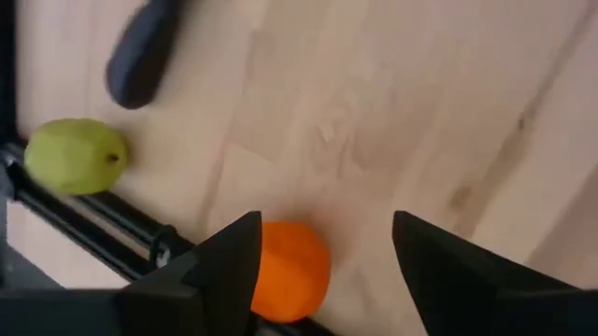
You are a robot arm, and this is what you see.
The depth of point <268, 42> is 232 mm.
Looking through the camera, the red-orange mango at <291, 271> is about 205 mm away.
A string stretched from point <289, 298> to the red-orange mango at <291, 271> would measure 18 mm.
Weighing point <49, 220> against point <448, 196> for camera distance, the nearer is point <448, 196>.
